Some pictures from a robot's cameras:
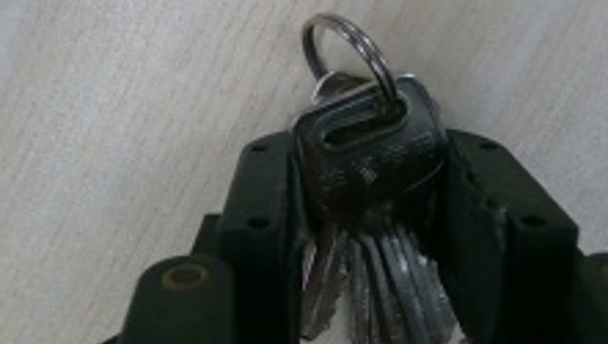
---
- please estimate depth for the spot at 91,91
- 107 mm
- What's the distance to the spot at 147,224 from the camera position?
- 113 mm
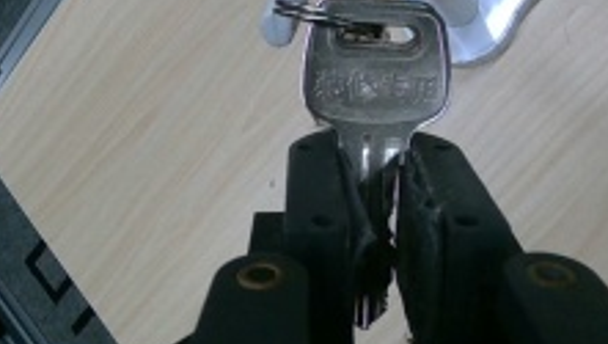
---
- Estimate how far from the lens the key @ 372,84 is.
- 105 mm
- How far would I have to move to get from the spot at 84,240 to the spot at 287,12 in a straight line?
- 357 mm
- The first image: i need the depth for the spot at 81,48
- 106 mm
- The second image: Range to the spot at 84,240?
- 414 mm
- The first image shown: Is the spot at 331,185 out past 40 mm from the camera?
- Yes
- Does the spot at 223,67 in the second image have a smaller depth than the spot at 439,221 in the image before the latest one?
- No
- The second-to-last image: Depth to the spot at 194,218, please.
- 113 mm
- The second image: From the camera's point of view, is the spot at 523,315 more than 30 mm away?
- Yes
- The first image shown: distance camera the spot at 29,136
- 110 mm
